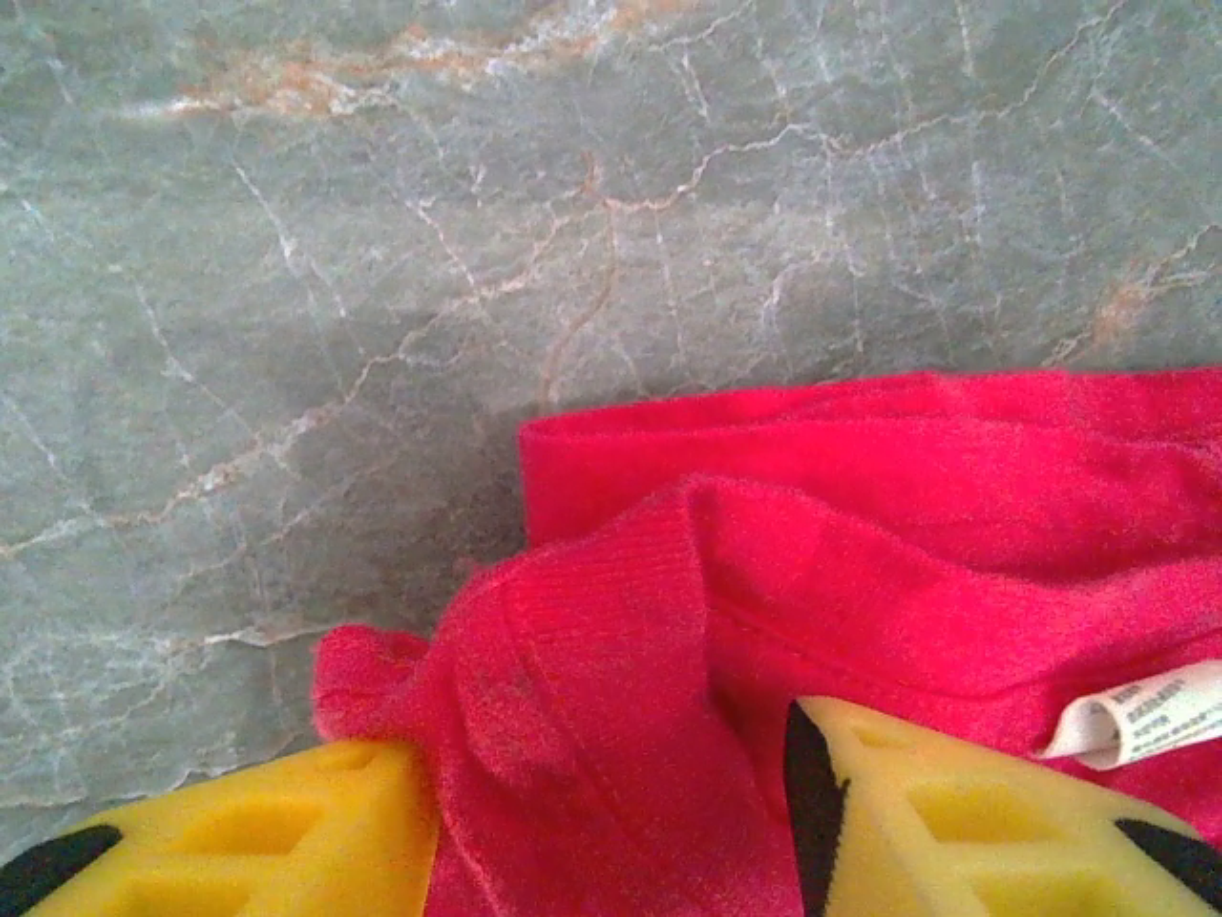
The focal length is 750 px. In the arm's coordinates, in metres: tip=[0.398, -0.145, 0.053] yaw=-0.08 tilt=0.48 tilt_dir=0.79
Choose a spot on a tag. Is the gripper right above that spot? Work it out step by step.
Tag: at (1146, 717)
Where the gripper would land: (611, 738)
Error right in the image ≈ 0.072 m
Error up in the image ≈ -0.002 m
Image right, in the arm's axes = (cos(yaw), sin(yaw)) = (cos(-0.08), sin(-0.08)) = (0.997, -0.080)
Image up, in the arm's axes = (-sin(yaw), cos(yaw)) = (0.080, 0.997)
Move = error right · image right + error up · image up = 0.072 · (0.997, -0.080) + (-0.002) · (0.080, 0.997) = (0.072, -0.008) m
Goal = tip + move = (0.398, -0.145) + (0.072, -0.008) = (0.470, -0.153) m
Distance to move = √(0.072² + (-0.008)²) = 0.072 m
Lined up (within 0.02 m)? 0.072 ≥ 0.02, so no
